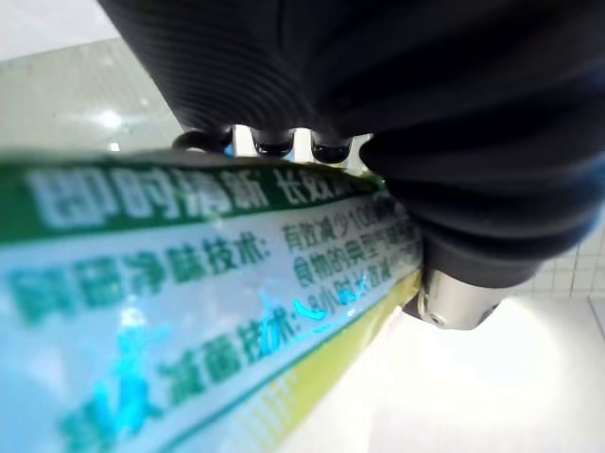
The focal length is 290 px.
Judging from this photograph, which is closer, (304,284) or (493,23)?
(493,23)

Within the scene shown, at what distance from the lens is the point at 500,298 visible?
84 mm

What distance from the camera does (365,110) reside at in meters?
0.053

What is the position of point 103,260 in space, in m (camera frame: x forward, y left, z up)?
(0.041, 0.029, -0.004)

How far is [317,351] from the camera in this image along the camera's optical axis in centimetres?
5.9

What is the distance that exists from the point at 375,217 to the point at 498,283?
38 mm

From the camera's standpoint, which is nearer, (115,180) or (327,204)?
(115,180)

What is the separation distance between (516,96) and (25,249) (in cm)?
6.7

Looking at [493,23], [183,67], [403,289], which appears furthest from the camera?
[403,289]

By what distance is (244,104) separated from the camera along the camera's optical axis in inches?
2.69

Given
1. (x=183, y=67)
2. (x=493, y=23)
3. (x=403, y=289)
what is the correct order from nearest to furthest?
(x=493, y=23), (x=183, y=67), (x=403, y=289)

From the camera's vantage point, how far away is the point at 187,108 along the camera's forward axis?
6.9cm

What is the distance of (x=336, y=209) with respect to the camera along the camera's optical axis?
0.220 ft

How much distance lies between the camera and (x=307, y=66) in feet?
0.163

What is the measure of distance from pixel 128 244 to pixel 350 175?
0.188 ft

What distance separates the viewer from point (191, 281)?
47 millimetres

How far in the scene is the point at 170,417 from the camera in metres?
0.043

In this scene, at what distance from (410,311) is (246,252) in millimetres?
95

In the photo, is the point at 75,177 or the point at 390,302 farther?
the point at 390,302

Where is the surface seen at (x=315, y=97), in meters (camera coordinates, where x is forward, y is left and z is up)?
(0.057, -0.001, 0.027)

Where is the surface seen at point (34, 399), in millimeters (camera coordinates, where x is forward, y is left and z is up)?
(34, 34, -20)

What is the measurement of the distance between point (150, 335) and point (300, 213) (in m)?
0.034

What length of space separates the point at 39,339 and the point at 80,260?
0.034 ft
